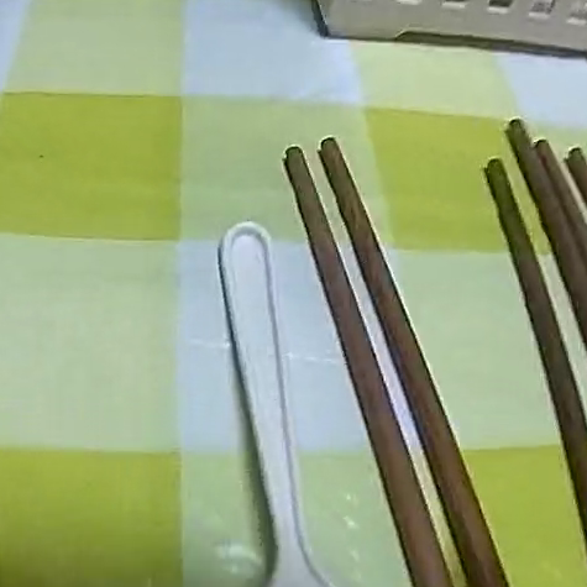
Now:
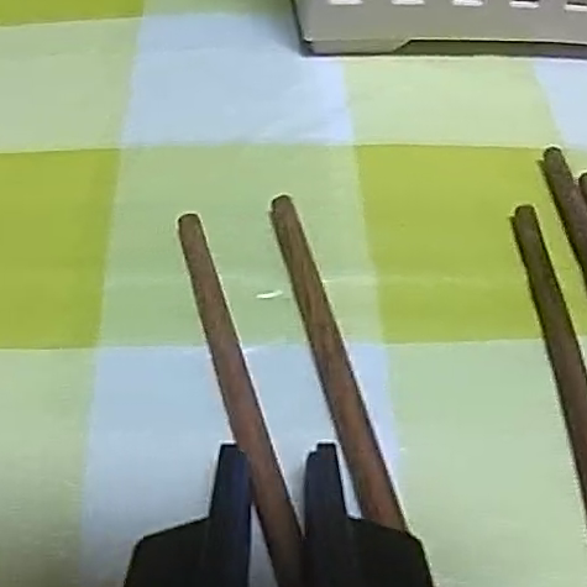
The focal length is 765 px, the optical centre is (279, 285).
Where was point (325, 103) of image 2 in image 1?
[340, 73]
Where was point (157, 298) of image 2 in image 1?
[224, 207]
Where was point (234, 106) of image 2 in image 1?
[270, 71]
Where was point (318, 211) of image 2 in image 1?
[341, 153]
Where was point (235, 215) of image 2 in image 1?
[278, 152]
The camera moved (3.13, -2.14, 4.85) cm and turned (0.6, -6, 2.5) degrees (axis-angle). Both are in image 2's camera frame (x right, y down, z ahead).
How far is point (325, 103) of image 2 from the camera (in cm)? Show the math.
In image 1: (340, 73)
Lens distortion: small
Without the rotation = (340, 73) rotated by (-0.6, 6, -2.5) degrees = (412, 75)
Parallax in x = 412 − 325 = 87 px
Pixels from centre = 412 − 279 = 133 px
Depth = (focal length × move right − pixels from centre × move ahead) / parallax = (765 × 3.13 − 133 × 4.85) / 87 = (2394.45 − 645.05) / 87 = 1749.4 / 87 = 20.1 cm
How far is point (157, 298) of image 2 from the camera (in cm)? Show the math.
In image 1: (224, 207)
Lens distortion: small
Without the rotation = (224, 207) rotated by (-0.6, 6, -2.5) degrees = (301, 216)
Parallax in x = 301 − 157 = 144 px
Pixels from centre = 301 − 279 = 22 px
Depth = (focal length × move right − pixels from centre × move ahead) / parallax = (765 × 3.13 − 22 × 4.85) / 144 = (2394.45 − 106.7) / 144 = 2287.75 / 144 = 15.9 cm
